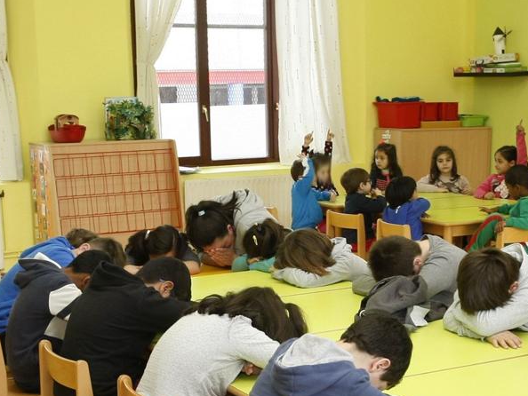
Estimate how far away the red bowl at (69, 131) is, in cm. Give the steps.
Edges: (48, 132), (85, 131)
Actual span ≈ 28.1 cm
Span in pixels = √((85 − 48)² + (132 − 131)²) = 37 px
Focal length ≈ 970 px
Depth = focal length × actual span / span in pixels = 970 × 28.1 / 37 = 736.7 cm
